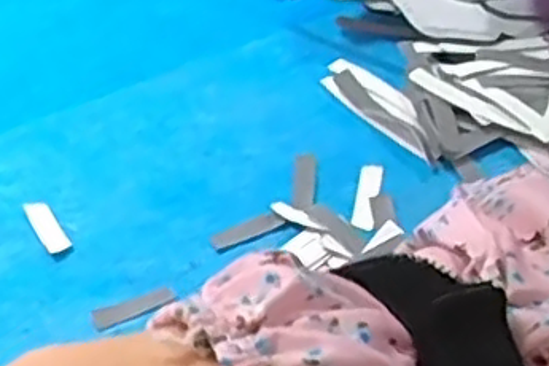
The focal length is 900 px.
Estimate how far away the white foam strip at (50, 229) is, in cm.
53.3
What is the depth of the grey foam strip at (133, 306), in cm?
49.8
